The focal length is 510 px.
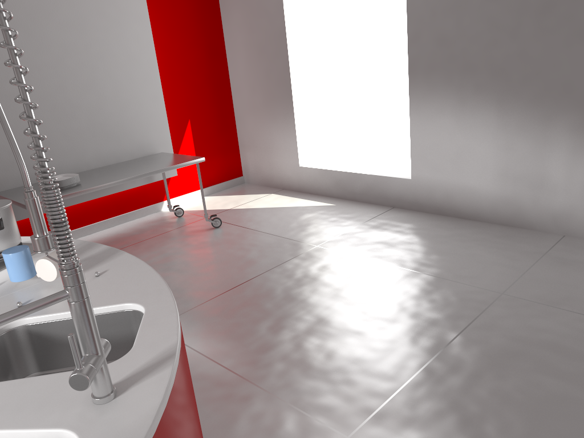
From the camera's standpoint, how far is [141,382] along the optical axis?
1.09 m

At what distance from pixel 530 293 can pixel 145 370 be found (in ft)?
8.47

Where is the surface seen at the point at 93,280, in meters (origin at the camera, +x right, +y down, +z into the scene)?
(-0.65, 0.20, 1.65)

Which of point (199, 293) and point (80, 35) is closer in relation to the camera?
point (199, 293)

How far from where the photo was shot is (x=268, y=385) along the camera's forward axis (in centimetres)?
245

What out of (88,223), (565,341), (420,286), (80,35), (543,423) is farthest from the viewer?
(88,223)

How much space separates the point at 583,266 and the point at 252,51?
3868 mm

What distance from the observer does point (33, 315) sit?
146cm

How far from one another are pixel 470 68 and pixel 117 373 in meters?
3.61

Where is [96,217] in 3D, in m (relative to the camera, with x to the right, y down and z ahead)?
(-1.94, -0.02, 5.02)

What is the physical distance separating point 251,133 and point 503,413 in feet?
14.6

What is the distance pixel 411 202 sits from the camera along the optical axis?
465 centimetres

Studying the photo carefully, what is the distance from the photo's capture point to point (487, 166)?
13.3 ft

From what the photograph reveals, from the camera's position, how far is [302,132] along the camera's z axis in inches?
216

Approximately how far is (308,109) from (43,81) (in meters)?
2.59

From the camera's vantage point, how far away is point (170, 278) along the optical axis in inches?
149

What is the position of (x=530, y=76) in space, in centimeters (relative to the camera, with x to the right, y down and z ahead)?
(171, -102, 361)

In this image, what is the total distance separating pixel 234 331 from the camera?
296cm

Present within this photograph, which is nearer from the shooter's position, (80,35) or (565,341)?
(565,341)

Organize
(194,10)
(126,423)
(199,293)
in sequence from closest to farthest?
1. (126,423)
2. (199,293)
3. (194,10)

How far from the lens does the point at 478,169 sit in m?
4.10

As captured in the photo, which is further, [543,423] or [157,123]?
[157,123]

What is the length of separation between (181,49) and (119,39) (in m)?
0.90
